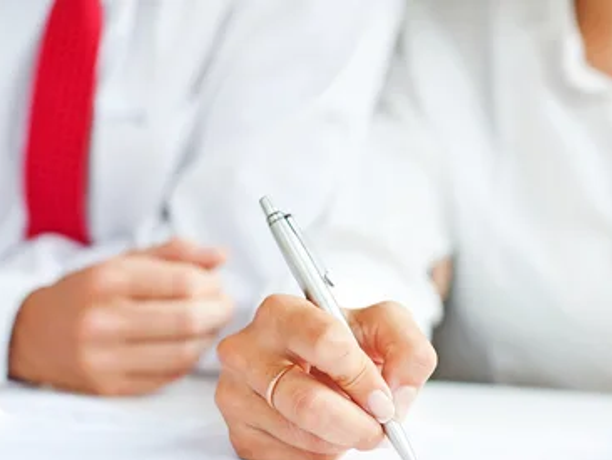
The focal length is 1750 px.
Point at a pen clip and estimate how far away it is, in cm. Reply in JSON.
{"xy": [308, 251], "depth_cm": 76.4}
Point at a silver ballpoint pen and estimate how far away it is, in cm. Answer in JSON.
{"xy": [323, 298], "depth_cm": 76.3}
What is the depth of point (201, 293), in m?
0.919
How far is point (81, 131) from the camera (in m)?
1.016
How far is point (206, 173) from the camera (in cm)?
100.7
